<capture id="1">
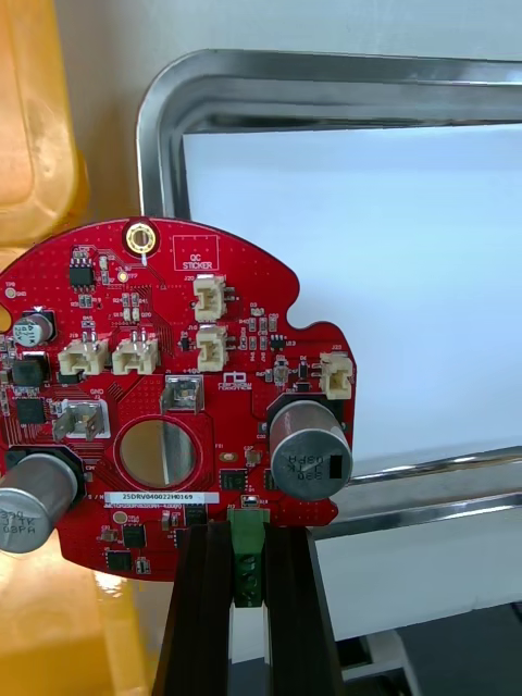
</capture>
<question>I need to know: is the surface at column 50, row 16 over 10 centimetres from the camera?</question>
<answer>Yes.</answer>
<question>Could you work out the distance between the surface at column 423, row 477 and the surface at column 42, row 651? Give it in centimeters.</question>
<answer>It's about 26.5 centimetres.</answer>
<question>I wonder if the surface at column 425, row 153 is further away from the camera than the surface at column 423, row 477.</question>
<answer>No.</answer>
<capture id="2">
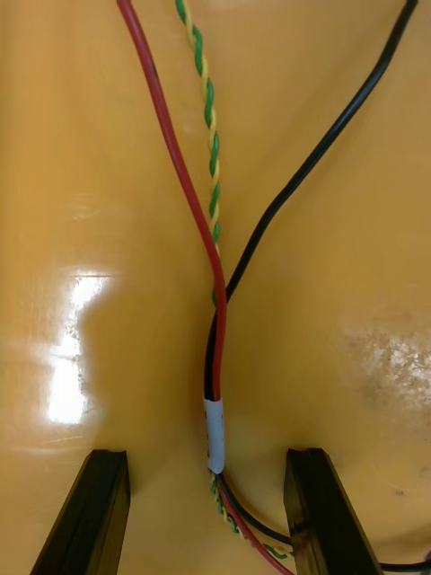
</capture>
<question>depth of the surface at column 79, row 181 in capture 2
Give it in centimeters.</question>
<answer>Depth: 7.6 centimetres.</answer>
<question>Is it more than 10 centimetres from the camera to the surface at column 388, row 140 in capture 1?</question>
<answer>Yes.</answer>
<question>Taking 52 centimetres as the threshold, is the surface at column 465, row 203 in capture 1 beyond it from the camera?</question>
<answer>No.</answer>
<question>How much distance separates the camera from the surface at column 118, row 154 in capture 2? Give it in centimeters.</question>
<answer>Depth: 7.4 centimetres.</answer>
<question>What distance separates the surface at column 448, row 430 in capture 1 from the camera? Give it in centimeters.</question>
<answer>I'd say 28.6 centimetres.</answer>
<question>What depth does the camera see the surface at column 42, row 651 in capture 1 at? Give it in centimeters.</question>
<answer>Estimated at 26.4 centimetres.</answer>
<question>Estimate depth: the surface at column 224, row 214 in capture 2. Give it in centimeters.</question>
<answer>It's 7.8 centimetres away.</answer>
